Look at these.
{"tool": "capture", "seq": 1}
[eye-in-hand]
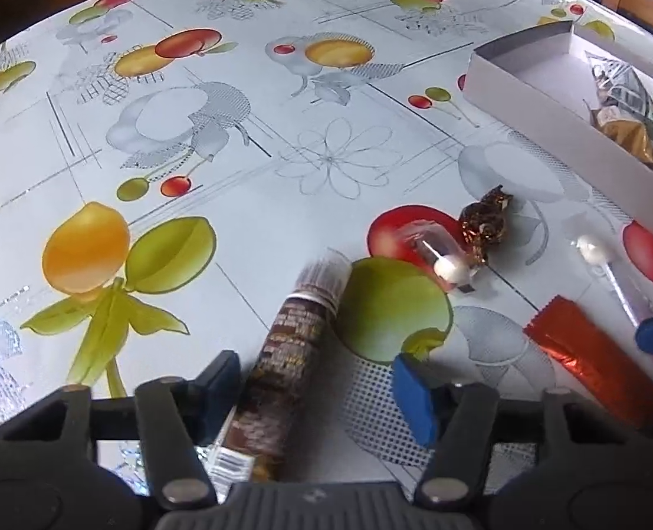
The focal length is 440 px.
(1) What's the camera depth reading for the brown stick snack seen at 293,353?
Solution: 15.3 centimetres
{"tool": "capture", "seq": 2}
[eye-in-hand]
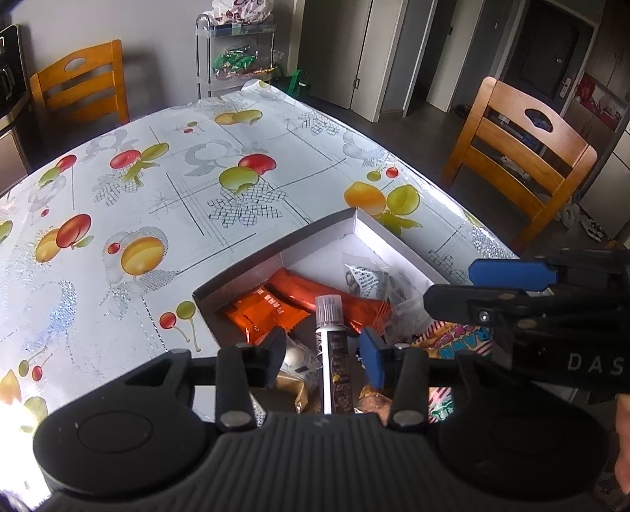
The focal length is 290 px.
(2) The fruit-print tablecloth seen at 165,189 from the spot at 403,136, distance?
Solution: 220.1 centimetres
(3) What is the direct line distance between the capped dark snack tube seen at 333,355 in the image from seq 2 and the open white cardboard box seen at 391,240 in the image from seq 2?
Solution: 14.4 centimetres
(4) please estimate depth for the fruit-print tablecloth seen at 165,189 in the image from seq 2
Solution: 34.8 centimetres
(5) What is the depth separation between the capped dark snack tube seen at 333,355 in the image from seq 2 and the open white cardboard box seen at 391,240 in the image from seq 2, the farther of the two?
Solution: 9.5 centimetres
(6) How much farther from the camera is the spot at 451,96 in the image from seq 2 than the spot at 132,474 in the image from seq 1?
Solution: 247.7 centimetres
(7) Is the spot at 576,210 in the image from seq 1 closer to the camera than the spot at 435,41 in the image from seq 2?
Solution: yes
